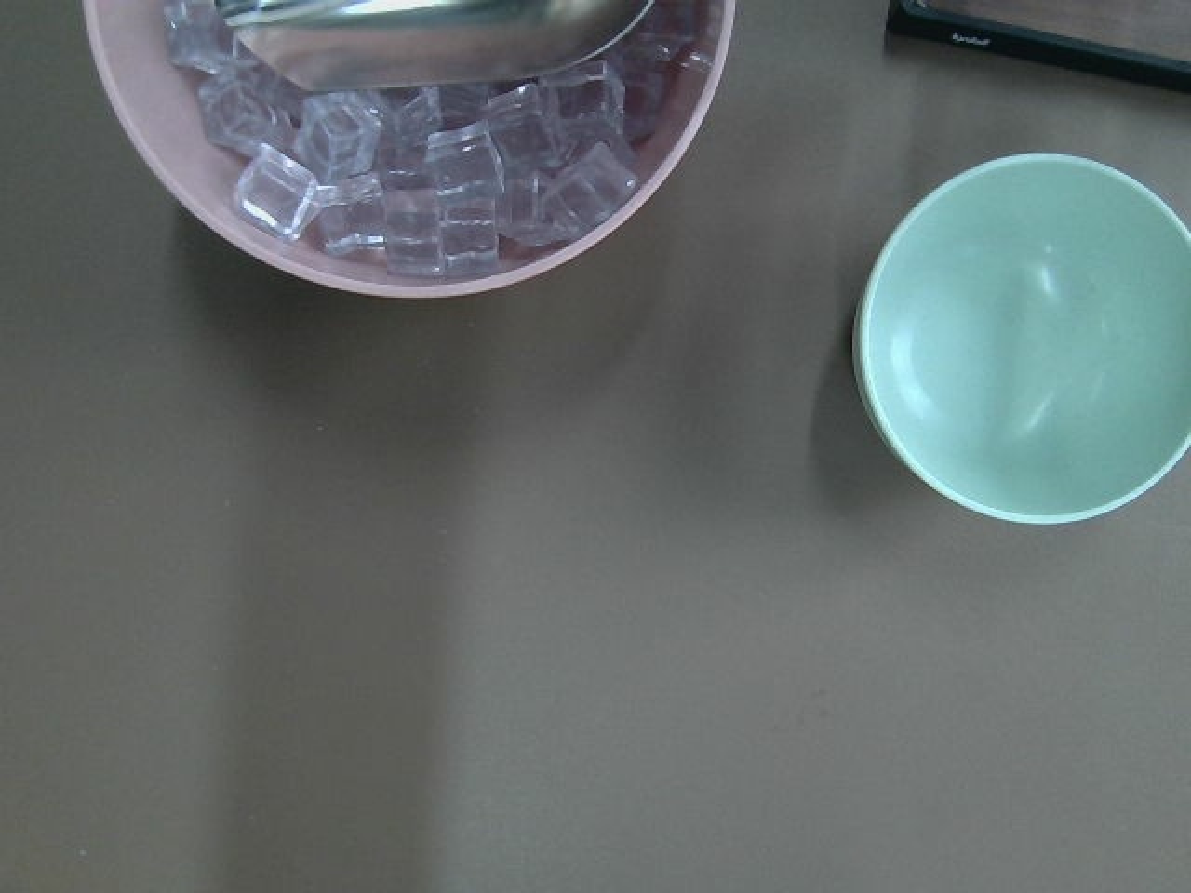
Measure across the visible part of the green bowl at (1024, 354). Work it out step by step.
Actual span ≈ 13.4 cm
Edge pixels: (1022, 155), (1022, 521)
Span in pixels = 521 − 155 = 366 px
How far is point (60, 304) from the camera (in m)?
0.352
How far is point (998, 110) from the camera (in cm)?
37.0
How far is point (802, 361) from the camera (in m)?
0.368
